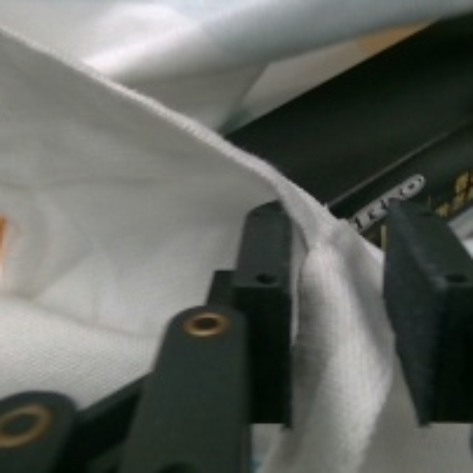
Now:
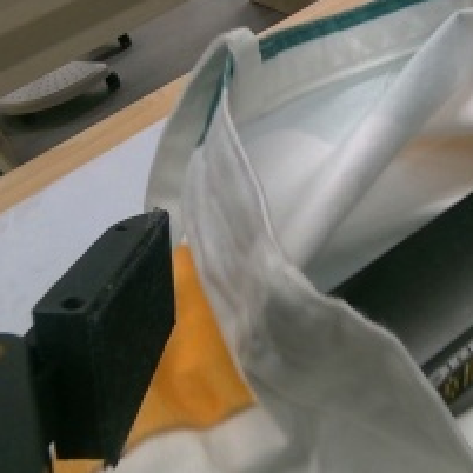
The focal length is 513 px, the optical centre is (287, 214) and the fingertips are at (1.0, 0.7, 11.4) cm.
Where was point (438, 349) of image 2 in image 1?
[347, 195]
